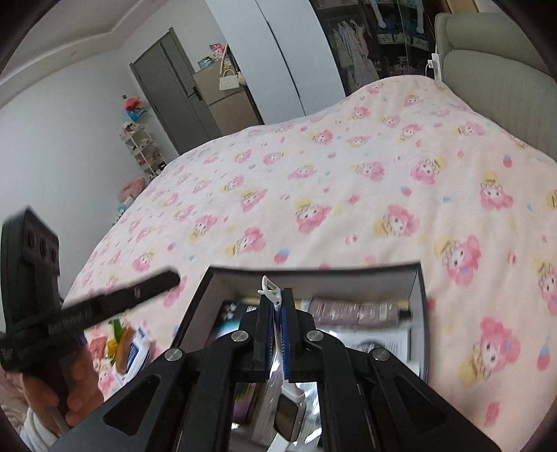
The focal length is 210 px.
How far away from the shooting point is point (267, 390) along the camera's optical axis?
0.722 feet

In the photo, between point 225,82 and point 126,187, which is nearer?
point 225,82

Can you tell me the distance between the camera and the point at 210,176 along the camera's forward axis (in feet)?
2.726

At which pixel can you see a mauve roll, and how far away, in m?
[352, 309], 0.254 m

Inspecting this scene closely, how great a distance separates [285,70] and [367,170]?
1465 mm

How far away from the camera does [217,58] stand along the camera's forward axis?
4.599 ft

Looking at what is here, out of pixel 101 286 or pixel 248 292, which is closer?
pixel 248 292

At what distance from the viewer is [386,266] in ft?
0.718

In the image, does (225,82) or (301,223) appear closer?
(301,223)

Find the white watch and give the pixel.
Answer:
[284, 393]

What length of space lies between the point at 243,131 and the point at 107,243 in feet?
2.934

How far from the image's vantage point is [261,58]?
1.290 m

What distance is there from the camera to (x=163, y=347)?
345 millimetres

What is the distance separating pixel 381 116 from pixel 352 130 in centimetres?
13.2

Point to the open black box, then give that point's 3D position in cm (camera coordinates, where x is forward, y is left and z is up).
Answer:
[313, 273], at (25.7, -4.7, -4.3)

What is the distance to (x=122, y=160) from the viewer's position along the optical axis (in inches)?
76.54

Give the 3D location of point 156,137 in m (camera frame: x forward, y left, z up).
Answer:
(2.320, 1.590, 1.336)

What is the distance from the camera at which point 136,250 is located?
2.095 ft

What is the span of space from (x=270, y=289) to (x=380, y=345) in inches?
7.26

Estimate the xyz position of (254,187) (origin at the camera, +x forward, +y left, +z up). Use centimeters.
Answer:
(62.1, 6.1, 14.8)

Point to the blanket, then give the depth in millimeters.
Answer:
(348, 195), 454 millimeters
